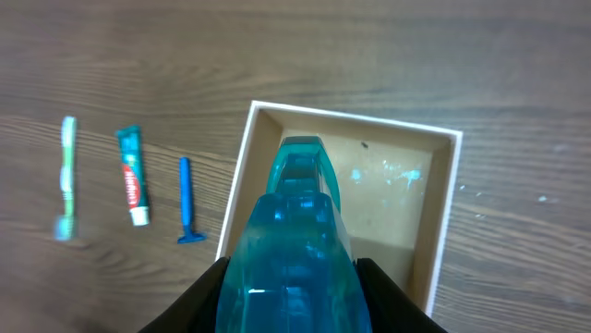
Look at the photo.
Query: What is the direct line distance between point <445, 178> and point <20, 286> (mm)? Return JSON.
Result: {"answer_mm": 612}
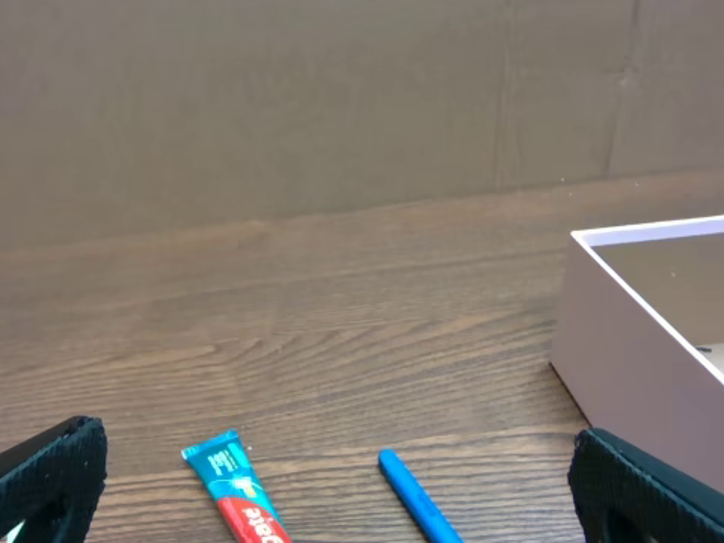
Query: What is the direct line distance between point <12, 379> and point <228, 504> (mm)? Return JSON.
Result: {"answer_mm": 245}
